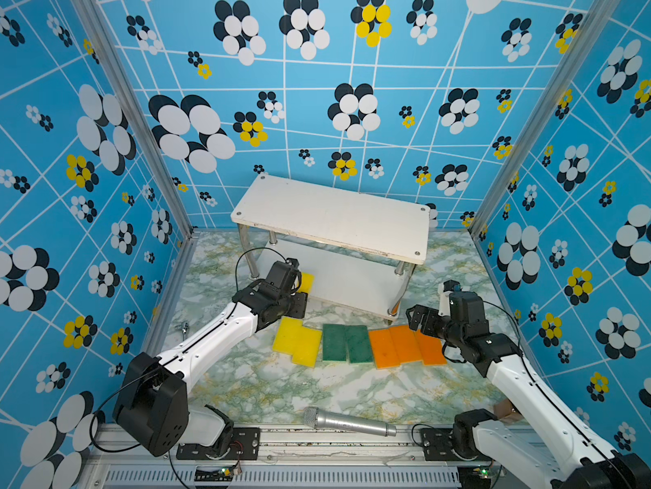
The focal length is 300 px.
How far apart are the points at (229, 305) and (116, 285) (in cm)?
47.8
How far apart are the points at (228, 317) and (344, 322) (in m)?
0.51
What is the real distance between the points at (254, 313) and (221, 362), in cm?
41.7
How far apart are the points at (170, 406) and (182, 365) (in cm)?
5.8
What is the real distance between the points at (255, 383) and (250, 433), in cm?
12.7
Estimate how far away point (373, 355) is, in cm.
88.8
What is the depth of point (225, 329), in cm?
52.3
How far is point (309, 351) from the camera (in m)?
0.90
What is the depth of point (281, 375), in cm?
86.8
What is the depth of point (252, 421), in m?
0.79
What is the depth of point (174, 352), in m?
0.46
